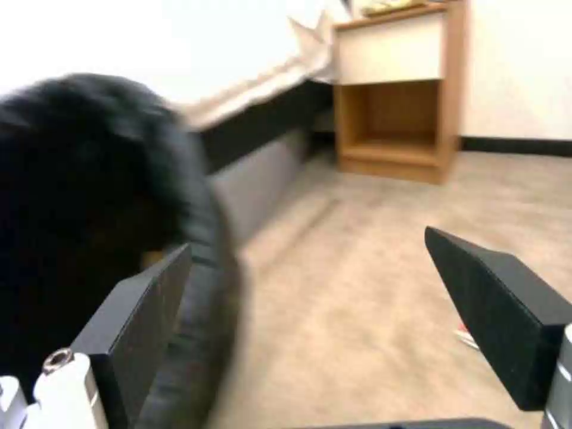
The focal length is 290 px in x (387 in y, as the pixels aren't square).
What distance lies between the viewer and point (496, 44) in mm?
1062

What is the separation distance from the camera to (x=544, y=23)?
970 millimetres

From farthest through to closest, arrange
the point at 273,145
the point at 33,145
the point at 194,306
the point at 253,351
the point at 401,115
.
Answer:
the point at 401,115
the point at 273,145
the point at 253,351
the point at 33,145
the point at 194,306

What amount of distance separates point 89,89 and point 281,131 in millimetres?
820

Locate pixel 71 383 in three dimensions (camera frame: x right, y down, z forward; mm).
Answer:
(-48, 29, 65)

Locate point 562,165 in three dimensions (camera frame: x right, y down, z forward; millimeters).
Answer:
(933, -116, 984)

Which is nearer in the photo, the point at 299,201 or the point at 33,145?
the point at 33,145

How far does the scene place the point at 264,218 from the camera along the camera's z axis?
1.005 meters

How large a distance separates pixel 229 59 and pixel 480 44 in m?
0.953

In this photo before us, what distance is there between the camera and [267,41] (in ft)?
2.758

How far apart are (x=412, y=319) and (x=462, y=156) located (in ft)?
2.682

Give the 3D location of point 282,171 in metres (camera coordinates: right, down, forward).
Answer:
(-0.013, -0.112, 1.102)

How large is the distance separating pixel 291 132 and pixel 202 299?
1040mm

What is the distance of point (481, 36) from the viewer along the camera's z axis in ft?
3.539

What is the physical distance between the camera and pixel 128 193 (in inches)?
11.98

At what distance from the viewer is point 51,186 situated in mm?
288

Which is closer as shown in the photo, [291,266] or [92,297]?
[92,297]

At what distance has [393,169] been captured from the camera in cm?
111.4

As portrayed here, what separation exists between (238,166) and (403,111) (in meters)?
0.824

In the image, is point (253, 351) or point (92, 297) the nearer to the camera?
point (92, 297)

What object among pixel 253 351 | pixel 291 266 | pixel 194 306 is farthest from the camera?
pixel 291 266

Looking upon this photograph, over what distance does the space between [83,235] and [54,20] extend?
0.340 meters

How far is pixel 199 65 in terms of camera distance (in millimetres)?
675
